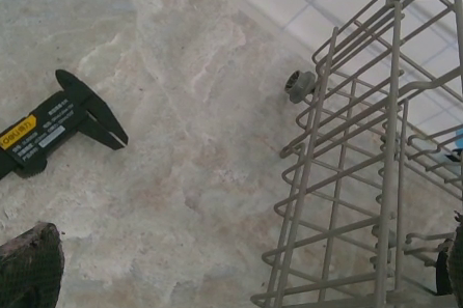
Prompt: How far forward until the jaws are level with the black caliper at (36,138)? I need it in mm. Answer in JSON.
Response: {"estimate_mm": 159}

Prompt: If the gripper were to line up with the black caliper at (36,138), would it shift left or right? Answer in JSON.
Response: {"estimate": "left"}

